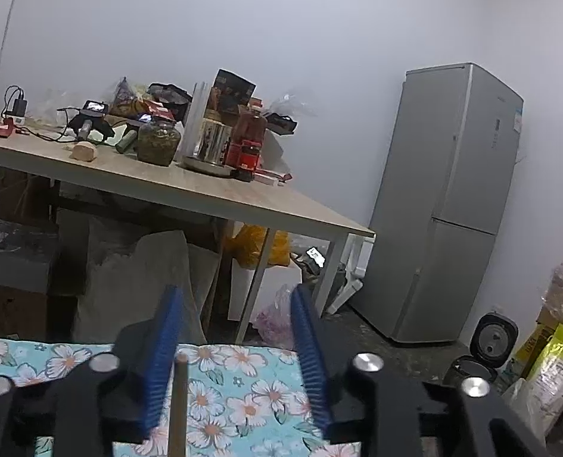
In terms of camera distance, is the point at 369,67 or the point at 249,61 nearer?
the point at 249,61

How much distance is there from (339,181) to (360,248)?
0.45 m

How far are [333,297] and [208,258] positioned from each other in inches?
39.54

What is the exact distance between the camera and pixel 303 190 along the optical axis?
2.25m

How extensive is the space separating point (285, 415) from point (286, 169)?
1.83 meters

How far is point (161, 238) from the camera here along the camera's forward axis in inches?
52.33

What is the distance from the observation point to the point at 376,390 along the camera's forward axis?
0.244ft

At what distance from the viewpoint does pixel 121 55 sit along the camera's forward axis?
1733 millimetres

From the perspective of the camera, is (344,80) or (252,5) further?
(344,80)

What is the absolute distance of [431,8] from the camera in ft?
7.26

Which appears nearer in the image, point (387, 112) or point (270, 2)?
point (270, 2)

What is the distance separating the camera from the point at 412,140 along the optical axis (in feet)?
6.95

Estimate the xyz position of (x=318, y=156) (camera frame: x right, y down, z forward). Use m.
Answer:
(0.232, -0.439, 2.222)

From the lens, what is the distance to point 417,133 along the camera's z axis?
208.5cm

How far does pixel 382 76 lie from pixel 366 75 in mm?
121

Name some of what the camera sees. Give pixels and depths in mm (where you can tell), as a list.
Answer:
- floral cloth [235,398]: 466 mm
- grey fridge [442,208]: 1821 mm
- wooden chopstick [177,426]
- cluttered wooden table [139,183]: 710 mm
- rice cooker [493,338]: 1551 mm

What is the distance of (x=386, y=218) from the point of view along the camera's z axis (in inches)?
89.31

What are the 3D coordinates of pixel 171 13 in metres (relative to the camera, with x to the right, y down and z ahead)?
(-0.600, -1.222, 1.756)
